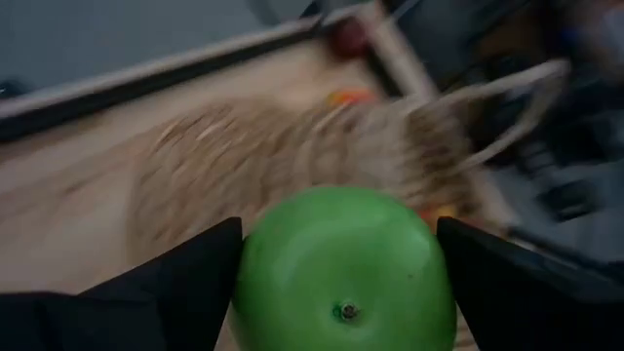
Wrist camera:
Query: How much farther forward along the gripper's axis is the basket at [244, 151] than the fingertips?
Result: Approx. 32.9 centimeters.
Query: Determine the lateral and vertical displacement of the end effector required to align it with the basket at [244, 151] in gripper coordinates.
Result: The gripper should go 10.9 centimeters left and 5.9 centimeters down.
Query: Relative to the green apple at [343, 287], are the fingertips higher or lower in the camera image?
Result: In the camera image, the fingertips appear higher than the green apple at [343, 287].
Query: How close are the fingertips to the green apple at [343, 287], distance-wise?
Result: About 2.9 centimeters from the green apple at [343, 287].
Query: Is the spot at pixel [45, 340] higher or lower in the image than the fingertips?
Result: The spot at pixel [45, 340] is lower in the image.
